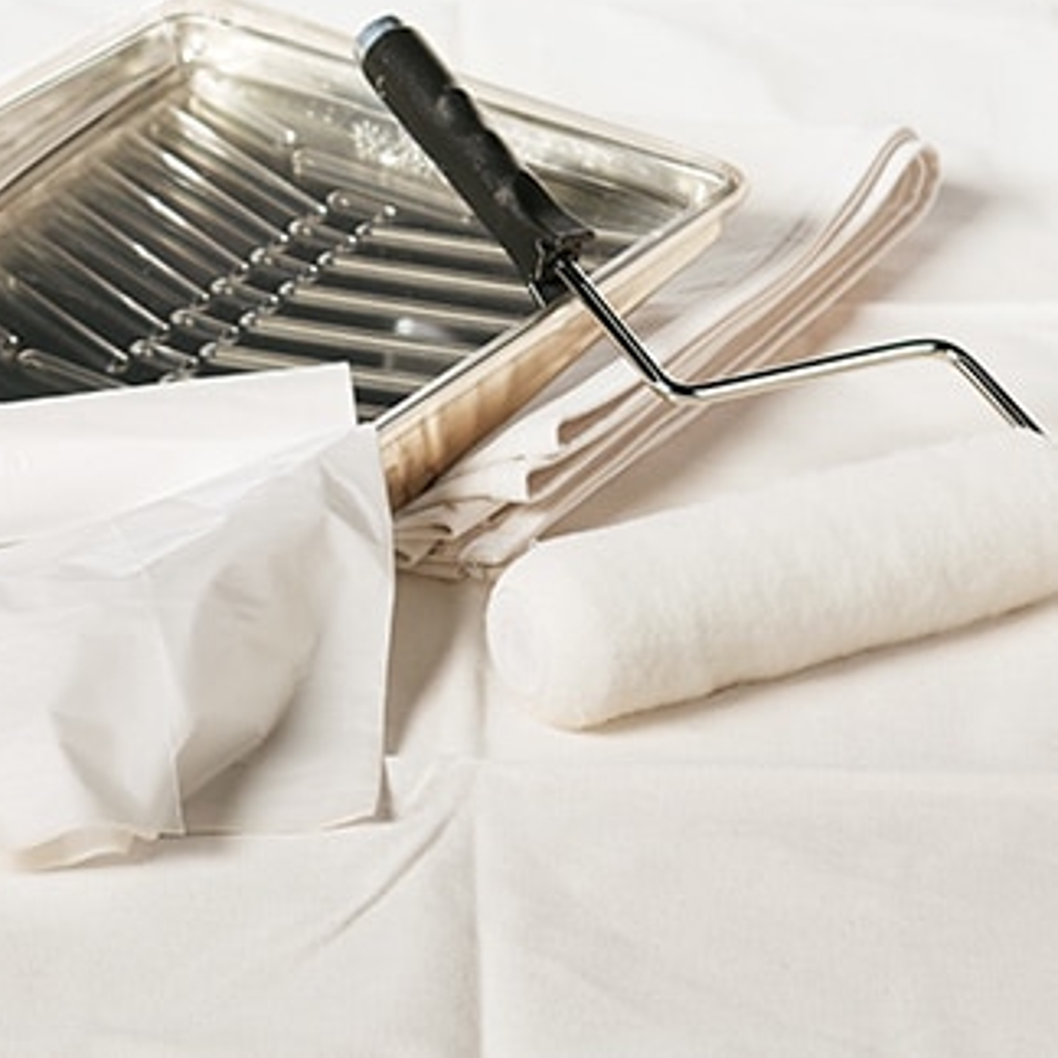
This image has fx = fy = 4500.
**Question:** I want to know how far the paint roller frame seen at (566, 233) is from the folded fabric seen at (690, 334).
**Answer:** 0.09 m

